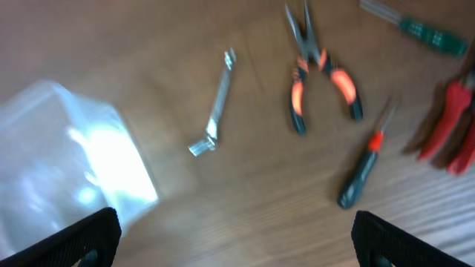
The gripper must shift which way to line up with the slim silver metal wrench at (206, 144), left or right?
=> left
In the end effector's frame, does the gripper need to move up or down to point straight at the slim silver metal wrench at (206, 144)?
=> down
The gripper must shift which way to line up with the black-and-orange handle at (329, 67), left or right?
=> right
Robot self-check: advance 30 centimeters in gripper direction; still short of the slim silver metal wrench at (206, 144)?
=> nope
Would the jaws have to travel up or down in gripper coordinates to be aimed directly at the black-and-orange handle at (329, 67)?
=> up
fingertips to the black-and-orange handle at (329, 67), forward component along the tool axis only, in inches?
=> 9.0
